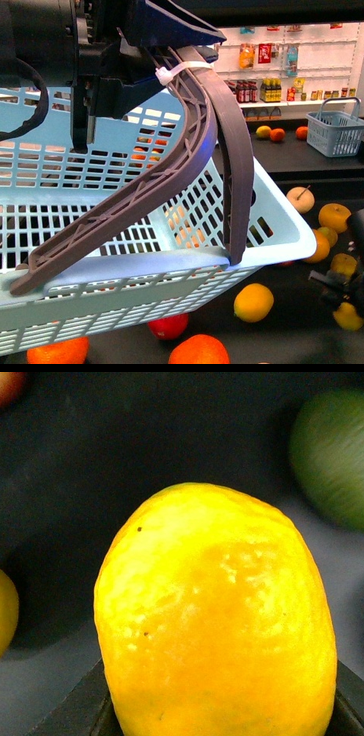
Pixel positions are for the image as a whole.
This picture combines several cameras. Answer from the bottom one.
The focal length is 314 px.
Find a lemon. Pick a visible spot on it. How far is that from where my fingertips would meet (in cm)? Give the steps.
Where the fingertips would meet: pixel (210, 633), depth ≈ 10.0 cm
Lemon: pixel (217, 615), depth ≈ 5.9 cm
Ahead = object depth - fingertip depth = 5.9 - 10.0 = -4.1 cm
Right of the fingertips ≈ -0.2 cm
Down from the fingertips ≈ -1.3 cm
Distance = sqrt(ahead^2 + right^2 + down^2) = sqrt((-4.1)^2 + (-0.2)^2 + (-1.3)^2) = 4.3 cm
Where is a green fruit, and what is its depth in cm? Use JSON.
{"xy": [362, 461], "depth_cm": 15.1}
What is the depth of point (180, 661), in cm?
5.9
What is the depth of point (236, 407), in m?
0.209
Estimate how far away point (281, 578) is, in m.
0.062
